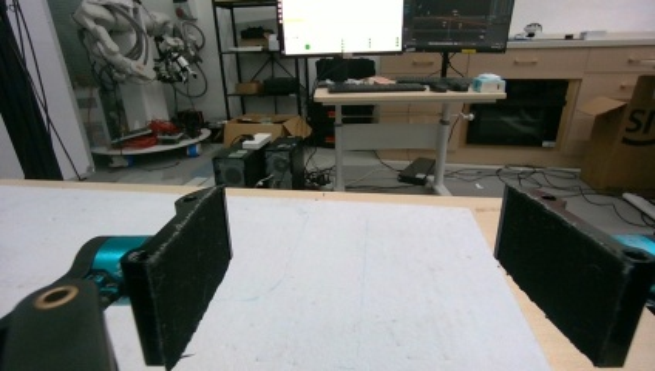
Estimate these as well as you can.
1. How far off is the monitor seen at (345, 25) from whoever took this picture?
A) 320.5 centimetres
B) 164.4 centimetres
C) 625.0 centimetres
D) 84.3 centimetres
B
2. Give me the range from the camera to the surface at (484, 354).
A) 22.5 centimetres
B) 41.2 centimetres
A
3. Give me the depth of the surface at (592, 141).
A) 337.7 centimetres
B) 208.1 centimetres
B
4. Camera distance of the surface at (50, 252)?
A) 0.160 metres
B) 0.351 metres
B
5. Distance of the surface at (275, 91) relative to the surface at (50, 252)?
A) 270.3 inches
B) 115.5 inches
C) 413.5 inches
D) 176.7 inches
B
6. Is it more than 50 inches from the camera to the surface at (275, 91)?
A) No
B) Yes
B
